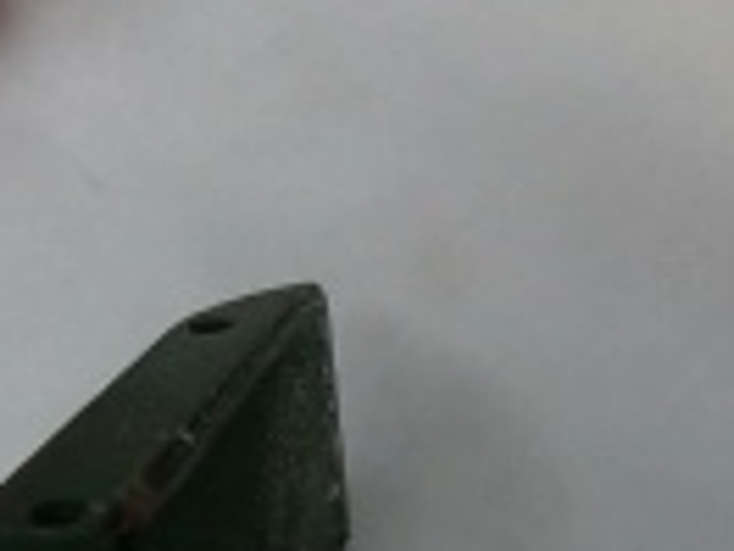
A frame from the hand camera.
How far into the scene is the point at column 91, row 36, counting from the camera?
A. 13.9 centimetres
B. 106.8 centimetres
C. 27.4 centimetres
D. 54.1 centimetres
A
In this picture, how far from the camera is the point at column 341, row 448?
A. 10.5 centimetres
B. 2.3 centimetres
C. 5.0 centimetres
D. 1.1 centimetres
A
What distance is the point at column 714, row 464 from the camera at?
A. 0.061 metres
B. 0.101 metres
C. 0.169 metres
B
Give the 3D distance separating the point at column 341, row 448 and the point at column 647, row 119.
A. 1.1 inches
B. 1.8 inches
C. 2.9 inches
B
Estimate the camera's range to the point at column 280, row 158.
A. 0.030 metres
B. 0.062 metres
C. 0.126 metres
C
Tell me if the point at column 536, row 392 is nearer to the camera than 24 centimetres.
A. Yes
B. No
A
